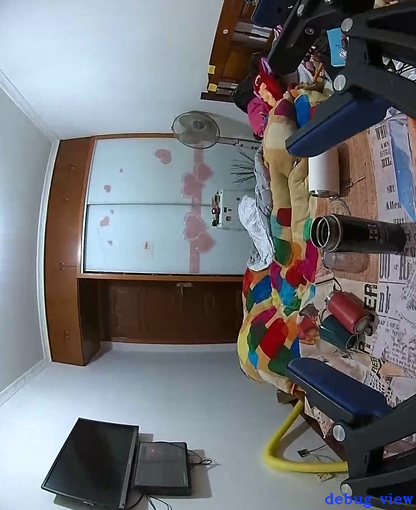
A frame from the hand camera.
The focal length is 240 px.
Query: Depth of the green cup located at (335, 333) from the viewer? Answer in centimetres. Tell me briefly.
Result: 49 cm, roughly.
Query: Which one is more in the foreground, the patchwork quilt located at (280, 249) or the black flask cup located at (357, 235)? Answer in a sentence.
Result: The black flask cup sits closer.
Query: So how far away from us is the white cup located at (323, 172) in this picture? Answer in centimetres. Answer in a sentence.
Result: The white cup located at (323, 172) sits about 53 cm away.
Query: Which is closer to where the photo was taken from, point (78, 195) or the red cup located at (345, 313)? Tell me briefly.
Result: Closer: the red cup located at (345, 313)
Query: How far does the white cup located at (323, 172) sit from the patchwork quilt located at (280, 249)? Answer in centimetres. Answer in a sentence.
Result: I'd say 59 cm.
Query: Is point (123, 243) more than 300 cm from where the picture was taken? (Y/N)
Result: N
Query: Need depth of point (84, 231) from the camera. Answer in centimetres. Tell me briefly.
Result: Approximately 230 cm.
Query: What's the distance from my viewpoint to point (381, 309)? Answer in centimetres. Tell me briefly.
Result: Somewhere near 41 cm.
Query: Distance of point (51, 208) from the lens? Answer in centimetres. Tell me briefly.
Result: Around 224 cm.
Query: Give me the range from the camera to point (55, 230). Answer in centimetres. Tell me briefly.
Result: 224 cm or so.
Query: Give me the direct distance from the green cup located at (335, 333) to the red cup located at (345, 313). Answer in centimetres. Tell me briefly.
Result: About 6 cm, straight-line.
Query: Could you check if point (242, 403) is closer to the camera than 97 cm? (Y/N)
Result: N
